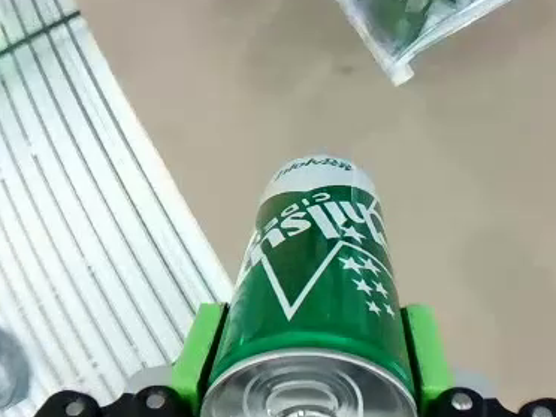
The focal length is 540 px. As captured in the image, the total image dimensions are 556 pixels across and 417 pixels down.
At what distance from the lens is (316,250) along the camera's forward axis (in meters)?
0.133

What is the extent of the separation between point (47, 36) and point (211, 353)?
25.47 inches

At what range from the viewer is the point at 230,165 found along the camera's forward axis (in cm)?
47.3

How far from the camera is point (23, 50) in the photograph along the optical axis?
64.9 cm

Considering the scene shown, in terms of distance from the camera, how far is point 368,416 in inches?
4.19

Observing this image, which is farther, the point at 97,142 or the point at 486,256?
the point at 97,142

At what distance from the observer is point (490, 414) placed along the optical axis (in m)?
0.099

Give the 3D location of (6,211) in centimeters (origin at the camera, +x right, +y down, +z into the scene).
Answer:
(-35.6, 0.7, 64.4)

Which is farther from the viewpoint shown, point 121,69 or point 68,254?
point 68,254

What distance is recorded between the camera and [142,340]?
2.029 feet

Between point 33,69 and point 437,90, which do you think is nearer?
point 437,90

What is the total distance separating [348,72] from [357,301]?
37.6 centimetres

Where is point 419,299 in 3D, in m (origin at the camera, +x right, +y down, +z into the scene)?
(0.121, 0.079, 0.448)

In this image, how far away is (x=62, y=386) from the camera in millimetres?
629

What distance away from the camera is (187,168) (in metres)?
0.477

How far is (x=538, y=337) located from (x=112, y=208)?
0.488 m

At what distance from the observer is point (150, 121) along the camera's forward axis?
483mm

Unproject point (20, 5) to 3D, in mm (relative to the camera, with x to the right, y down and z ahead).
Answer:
(-363, -278, 653)

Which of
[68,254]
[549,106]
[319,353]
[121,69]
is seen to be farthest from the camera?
[68,254]

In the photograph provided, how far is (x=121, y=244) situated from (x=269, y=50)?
0.987 feet

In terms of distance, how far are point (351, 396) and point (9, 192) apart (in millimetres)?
655

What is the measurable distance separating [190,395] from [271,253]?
0.147 feet

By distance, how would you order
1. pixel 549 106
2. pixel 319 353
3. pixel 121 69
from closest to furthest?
pixel 319 353 → pixel 549 106 → pixel 121 69
